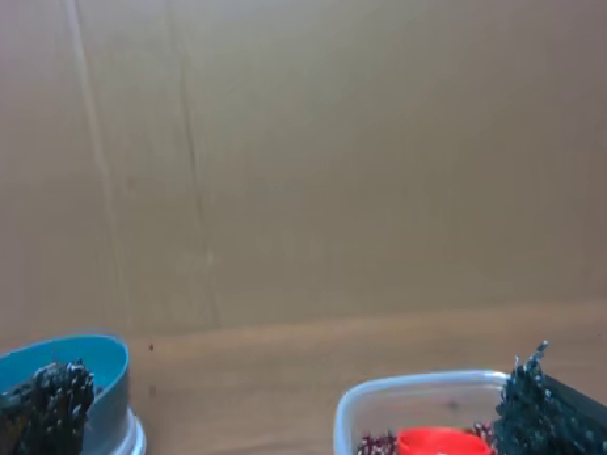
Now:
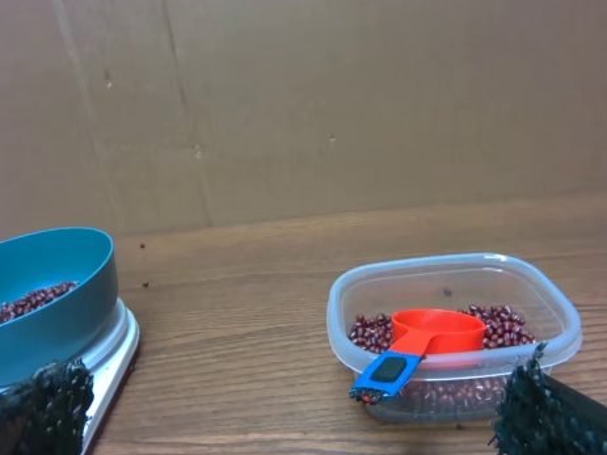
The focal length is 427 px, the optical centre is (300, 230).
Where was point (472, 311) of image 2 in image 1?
[477, 430]
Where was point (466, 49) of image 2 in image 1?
[458, 168]
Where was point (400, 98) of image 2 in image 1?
[400, 211]
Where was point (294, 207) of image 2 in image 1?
[300, 311]
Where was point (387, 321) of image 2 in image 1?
[393, 439]
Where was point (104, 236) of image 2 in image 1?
[120, 346]
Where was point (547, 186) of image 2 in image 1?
[546, 292]
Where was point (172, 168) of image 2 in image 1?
[185, 272]
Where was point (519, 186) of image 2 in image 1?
[519, 292]
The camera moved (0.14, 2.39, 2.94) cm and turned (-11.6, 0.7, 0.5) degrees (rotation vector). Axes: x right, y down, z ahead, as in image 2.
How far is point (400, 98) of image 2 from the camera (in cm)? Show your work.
In image 1: (400, 211)
Lens distortion: small
Without the rotation = (400, 211) rotated by (11.6, -0.7, -0.5) degrees = (397, 122)
Disparity in y = 122 - 98 = 24 px
Pixels from centre = 122 - 230 = -108 px
Depth = (focal length · move down - pixels from centre · move ahead) / disparity = (427 · 2.39 - (-108) · 2.94) / 24 = (1020.53 - (-317.52)) / 24 = 1338.05 / 24 = 55.8 cm
